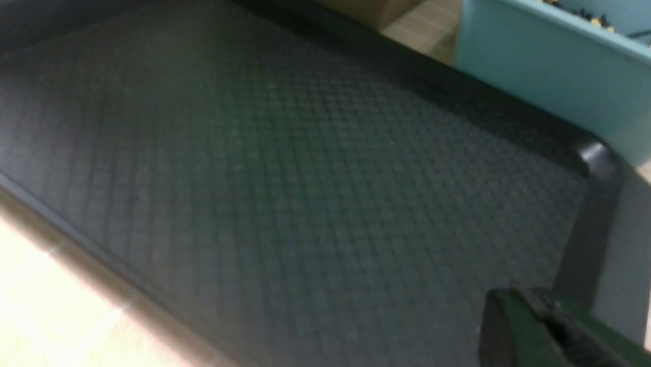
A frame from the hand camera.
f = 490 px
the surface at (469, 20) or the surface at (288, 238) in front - the surface at (288, 238)
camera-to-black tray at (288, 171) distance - 292 millimeters
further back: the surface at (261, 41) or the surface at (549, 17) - the surface at (261, 41)
